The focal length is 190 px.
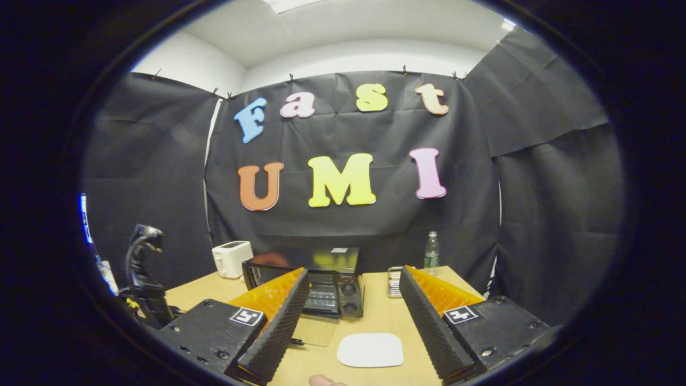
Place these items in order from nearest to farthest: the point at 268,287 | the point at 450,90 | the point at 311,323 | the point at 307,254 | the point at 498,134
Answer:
1. the point at 268,287
2. the point at 311,323
3. the point at 307,254
4. the point at 498,134
5. the point at 450,90

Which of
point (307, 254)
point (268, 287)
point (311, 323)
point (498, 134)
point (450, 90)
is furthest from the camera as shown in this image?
point (450, 90)

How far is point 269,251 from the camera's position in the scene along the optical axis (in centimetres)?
58.5

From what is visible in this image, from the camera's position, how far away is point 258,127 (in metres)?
1.101

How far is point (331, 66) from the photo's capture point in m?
1.133

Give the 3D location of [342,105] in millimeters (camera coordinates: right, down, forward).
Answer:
(-12, -639, 1048)

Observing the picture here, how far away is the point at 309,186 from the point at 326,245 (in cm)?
37.7

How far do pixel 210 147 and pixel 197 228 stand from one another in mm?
690

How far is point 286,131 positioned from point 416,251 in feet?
3.636

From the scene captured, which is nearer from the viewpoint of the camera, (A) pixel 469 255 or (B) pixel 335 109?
(A) pixel 469 255

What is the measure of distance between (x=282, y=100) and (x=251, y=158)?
530 millimetres

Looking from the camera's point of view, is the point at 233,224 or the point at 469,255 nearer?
the point at 469,255

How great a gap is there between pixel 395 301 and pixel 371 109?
44.61 inches

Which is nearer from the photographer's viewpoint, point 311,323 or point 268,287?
point 268,287

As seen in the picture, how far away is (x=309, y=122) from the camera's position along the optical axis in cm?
106.0

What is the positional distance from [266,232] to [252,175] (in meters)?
0.410

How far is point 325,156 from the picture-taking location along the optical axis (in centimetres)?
103.4

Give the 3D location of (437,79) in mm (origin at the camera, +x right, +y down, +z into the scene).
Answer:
(681, -973, 960)

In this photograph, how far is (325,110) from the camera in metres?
1.063

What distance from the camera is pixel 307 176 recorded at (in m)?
1.026

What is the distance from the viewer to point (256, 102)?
3.705 ft

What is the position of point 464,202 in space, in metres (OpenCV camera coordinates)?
(0.657, 0.050, 0.831)

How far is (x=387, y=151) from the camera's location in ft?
3.205
